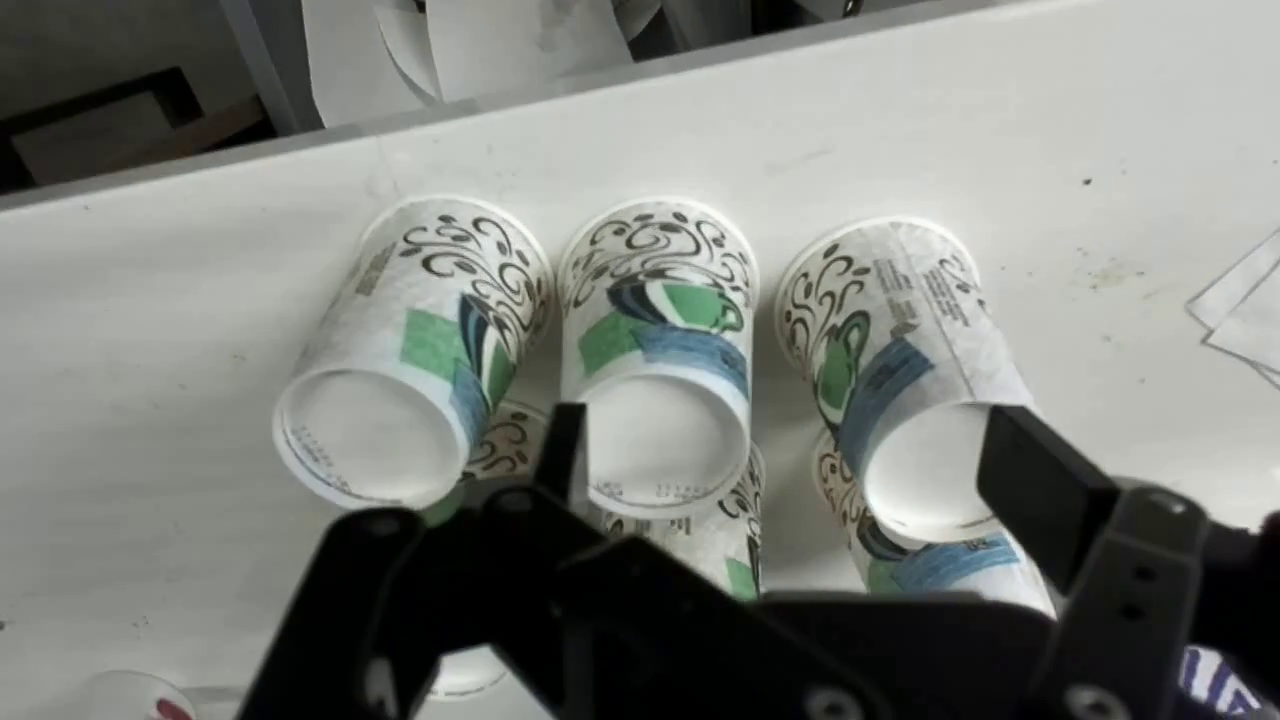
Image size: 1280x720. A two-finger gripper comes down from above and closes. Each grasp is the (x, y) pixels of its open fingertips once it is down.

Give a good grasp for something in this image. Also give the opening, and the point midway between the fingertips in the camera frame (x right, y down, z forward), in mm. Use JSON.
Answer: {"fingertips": [[320, 274], [528, 422]], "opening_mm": 84, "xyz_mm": [-72, -3, 246]}

